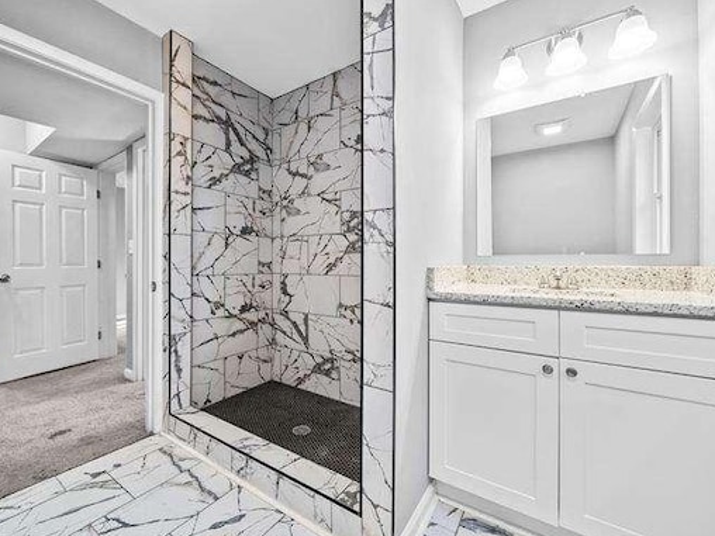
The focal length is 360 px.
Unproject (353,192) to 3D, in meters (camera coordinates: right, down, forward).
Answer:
(-0.03, -0.55, 2.57)

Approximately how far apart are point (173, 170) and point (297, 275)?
116 cm

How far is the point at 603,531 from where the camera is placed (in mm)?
1239

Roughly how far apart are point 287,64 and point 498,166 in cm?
165

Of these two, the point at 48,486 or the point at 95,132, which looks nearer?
the point at 48,486

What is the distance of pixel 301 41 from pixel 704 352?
2516 mm

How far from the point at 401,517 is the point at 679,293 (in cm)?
140

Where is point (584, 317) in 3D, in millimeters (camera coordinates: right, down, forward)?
(791, 170, 1274)

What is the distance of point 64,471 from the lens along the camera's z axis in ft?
5.76

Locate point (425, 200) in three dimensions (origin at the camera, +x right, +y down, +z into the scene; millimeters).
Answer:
(296, -296, 1568)

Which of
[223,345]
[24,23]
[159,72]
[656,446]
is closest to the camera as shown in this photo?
[656,446]

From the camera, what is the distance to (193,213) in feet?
7.61

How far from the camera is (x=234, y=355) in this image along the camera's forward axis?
8.71 feet

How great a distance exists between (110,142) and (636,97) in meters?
3.87

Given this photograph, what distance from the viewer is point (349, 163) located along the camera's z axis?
2.60m

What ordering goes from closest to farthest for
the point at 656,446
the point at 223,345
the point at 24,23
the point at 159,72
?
the point at 656,446 → the point at 24,23 → the point at 159,72 → the point at 223,345

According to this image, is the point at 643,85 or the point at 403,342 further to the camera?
the point at 643,85

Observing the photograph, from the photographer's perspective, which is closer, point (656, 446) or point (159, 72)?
point (656, 446)

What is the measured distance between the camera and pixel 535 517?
1.35 meters

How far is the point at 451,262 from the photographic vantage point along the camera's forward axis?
6.27 ft

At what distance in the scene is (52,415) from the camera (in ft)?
7.72

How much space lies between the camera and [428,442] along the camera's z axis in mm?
1592

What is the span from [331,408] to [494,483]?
4.22 ft
